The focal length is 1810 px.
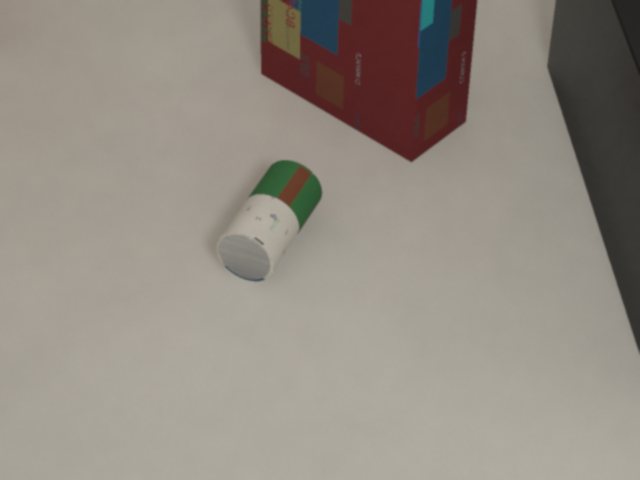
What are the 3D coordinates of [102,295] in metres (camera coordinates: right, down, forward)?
(-0.089, 0.023, 0.741)

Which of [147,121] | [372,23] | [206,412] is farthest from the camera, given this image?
[147,121]

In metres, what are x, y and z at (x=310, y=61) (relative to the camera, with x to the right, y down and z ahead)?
(-0.004, -0.080, 0.815)

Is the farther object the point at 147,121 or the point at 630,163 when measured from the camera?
the point at 147,121

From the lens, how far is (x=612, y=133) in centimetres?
74.1

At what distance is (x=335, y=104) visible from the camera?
81.9cm

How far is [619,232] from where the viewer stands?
0.740 meters

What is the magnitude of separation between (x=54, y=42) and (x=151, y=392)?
0.230 meters

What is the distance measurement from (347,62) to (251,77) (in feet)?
0.216

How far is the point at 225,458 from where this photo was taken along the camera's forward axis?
679mm

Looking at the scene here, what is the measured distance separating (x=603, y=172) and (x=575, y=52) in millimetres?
65

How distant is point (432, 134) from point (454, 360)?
5.07 inches

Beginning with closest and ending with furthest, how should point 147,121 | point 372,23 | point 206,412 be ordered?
point 206,412 < point 372,23 < point 147,121

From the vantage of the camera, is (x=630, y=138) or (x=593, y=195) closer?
(x=630, y=138)

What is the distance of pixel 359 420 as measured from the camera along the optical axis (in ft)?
2.277

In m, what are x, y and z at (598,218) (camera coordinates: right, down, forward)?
(0.119, -0.009, 0.773)

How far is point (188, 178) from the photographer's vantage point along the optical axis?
2.604ft

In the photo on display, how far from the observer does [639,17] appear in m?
0.721

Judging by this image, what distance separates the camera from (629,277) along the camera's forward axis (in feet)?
2.390

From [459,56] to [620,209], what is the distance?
4.16 inches

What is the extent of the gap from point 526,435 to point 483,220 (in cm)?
12.1

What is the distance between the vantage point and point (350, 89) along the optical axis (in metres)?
0.806

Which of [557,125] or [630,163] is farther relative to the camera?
[557,125]
